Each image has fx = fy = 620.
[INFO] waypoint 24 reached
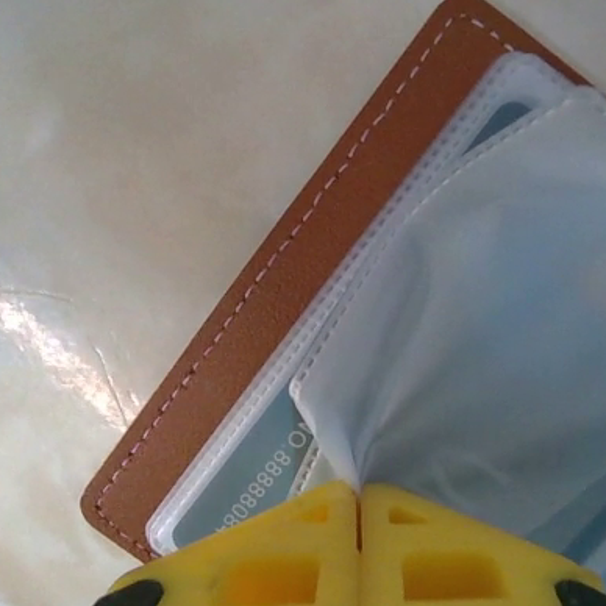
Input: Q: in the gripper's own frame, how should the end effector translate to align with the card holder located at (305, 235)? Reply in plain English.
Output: Shift 0.3 inches left and 1.4 inches up.
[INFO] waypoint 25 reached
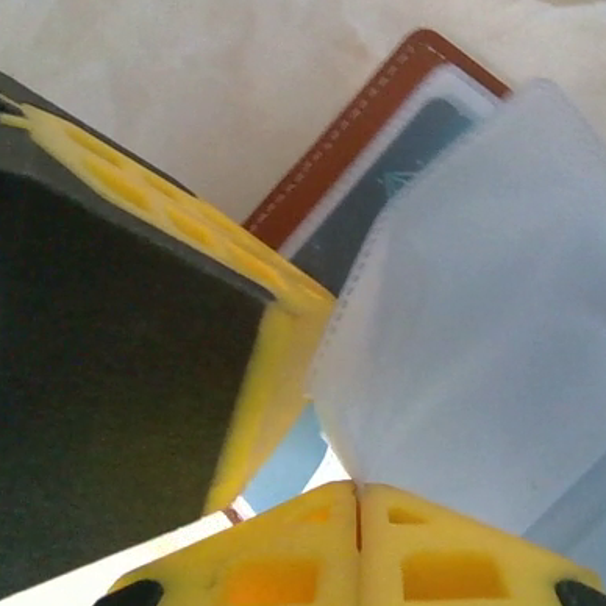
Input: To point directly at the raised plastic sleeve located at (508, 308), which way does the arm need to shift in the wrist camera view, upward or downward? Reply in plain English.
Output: Camera frame says up.
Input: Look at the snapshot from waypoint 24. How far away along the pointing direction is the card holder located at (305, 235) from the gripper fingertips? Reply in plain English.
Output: 1.0 inches in the pointing direction.
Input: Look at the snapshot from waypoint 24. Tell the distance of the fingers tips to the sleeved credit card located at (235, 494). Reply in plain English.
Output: Distance is 0.8 inches.
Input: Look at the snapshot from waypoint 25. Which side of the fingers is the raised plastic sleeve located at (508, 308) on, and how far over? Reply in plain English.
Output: 1.2 inches right.
